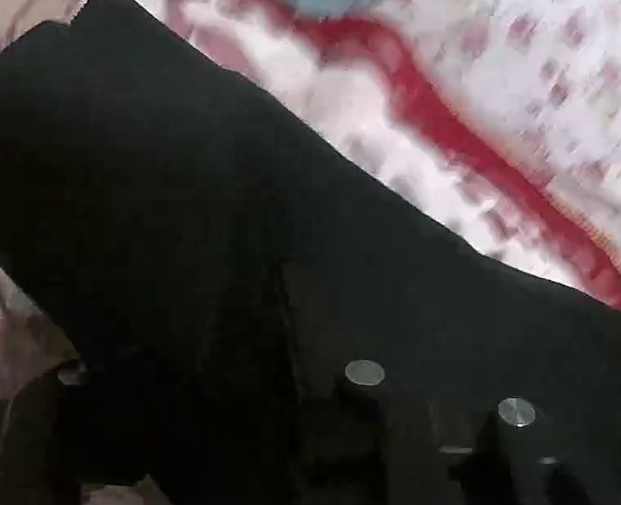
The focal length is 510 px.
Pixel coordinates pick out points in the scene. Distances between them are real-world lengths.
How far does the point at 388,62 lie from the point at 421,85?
7.7 cm

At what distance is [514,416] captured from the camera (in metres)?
0.08

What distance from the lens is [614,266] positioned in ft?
1.60

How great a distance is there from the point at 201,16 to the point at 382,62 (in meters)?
0.13

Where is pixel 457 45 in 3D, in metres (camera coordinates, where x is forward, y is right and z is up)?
(0.403, 0.135, 0.172)

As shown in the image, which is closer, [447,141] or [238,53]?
[238,53]

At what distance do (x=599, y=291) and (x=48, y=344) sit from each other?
0.43 m

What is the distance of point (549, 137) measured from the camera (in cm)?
44.0

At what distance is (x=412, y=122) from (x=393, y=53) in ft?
0.19

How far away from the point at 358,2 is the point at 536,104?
194 millimetres

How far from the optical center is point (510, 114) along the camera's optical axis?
0.43m

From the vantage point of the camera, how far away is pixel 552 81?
0.42 metres

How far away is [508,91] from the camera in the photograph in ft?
1.38

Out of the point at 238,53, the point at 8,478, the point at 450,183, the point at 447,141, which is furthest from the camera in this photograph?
the point at 447,141

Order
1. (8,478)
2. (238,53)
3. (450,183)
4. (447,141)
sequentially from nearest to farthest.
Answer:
(8,478)
(238,53)
(450,183)
(447,141)

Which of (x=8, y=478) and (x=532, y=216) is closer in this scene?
(x=8, y=478)

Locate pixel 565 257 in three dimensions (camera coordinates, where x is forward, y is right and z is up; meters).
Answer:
(0.391, 0.216, -0.013)

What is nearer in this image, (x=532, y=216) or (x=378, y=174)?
(x=378, y=174)

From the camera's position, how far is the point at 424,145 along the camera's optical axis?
328 mm

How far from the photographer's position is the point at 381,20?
38.9 centimetres

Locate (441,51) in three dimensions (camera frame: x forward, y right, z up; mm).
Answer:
(407, 119, 168)

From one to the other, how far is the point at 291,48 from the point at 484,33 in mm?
210

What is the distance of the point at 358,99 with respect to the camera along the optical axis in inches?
10.49
